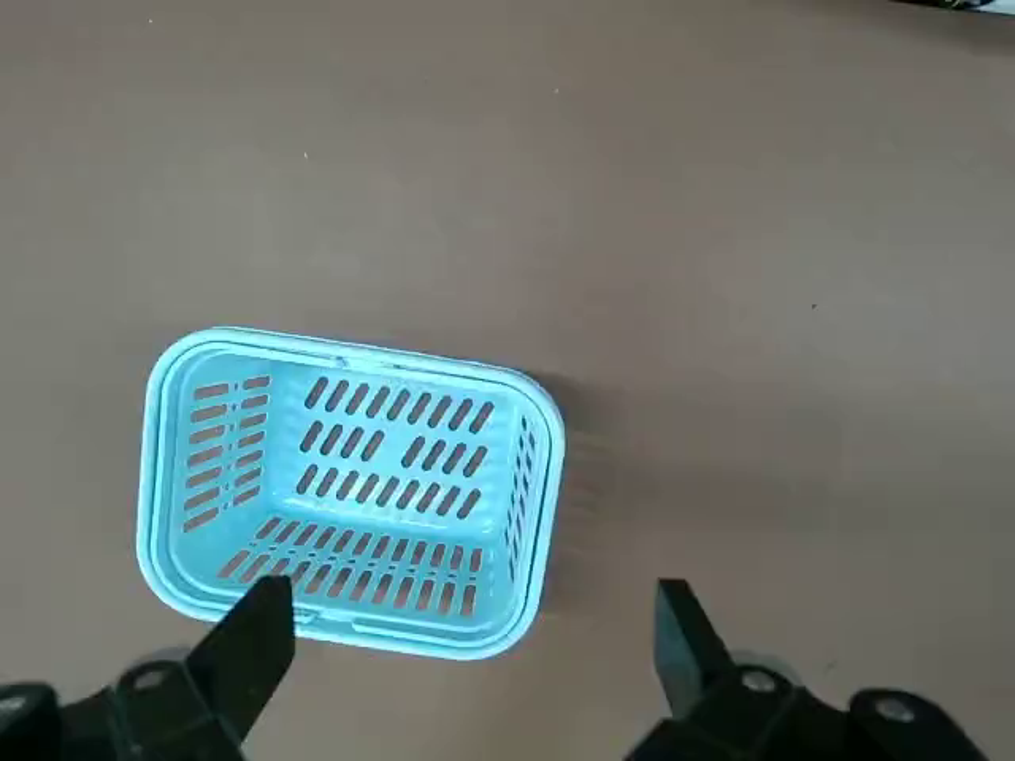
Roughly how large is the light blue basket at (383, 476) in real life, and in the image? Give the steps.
Real span ≈ 32.1 cm
Opposite edges: (141, 461), (551, 525)
Span in the image = √((551 − 141)² + (525 − 461)²) = 415 px
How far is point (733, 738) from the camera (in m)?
0.08
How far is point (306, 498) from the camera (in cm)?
65.7
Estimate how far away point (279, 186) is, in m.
0.62
